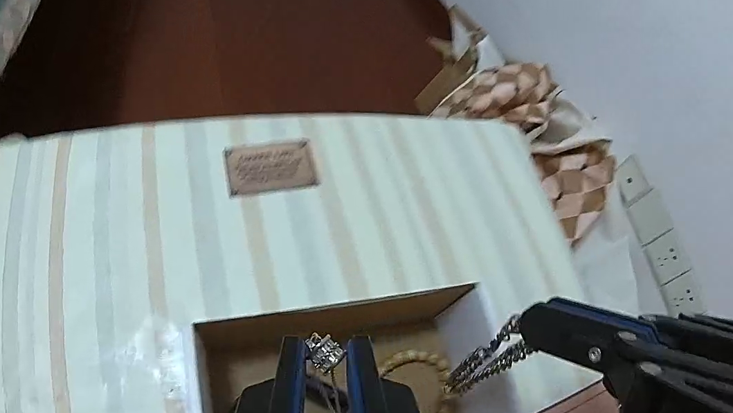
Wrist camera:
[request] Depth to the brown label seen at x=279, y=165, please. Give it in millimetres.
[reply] Roughly 354 mm
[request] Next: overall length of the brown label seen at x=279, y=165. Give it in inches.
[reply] Roughly 2.9 in
